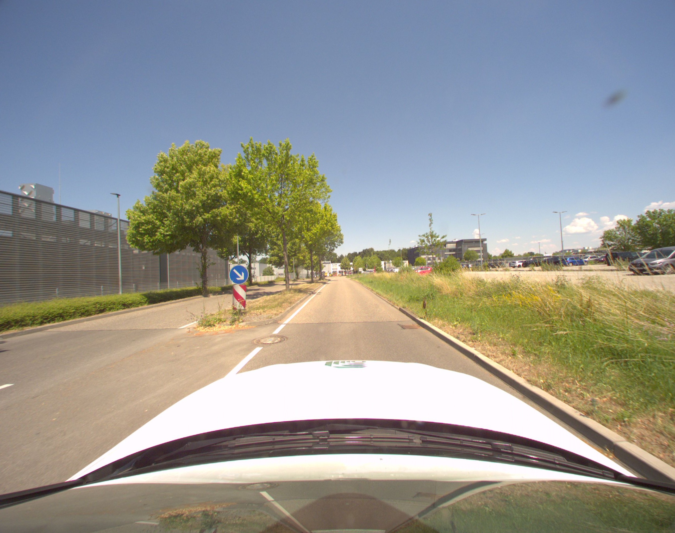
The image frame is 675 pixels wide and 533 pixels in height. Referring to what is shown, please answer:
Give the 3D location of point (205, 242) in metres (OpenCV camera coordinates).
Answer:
(-9.52, -1.55, 17.52)

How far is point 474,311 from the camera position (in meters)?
6.68

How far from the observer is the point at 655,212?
150 feet

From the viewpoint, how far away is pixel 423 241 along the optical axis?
16237 millimetres

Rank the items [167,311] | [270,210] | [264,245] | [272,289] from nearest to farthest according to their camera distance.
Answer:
1. [167,311]
2. [270,210]
3. [272,289]
4. [264,245]

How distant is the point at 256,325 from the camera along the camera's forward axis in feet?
23.1

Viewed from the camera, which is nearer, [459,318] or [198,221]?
[459,318]

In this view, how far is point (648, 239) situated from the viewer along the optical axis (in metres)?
46.3

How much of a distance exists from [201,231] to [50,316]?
28.7 feet

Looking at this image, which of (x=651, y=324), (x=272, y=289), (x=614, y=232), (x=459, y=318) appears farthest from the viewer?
(x=614, y=232)

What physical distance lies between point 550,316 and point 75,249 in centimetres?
2961

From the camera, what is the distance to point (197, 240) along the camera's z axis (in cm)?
1664

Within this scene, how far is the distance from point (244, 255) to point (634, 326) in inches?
1070

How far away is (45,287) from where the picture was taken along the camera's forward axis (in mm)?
17875

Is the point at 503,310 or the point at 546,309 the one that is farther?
the point at 503,310

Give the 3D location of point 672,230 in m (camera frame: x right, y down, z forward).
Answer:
(56.25, -5.87, 43.06)

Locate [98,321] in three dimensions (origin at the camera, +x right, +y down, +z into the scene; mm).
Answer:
(-8204, 1872, 8515)

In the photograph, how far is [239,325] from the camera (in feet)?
23.0

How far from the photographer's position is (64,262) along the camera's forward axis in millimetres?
19292

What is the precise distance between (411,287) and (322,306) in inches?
200

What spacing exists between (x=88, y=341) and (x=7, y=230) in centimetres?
1870

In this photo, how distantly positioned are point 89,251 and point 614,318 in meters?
30.9

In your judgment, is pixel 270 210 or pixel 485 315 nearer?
pixel 485 315
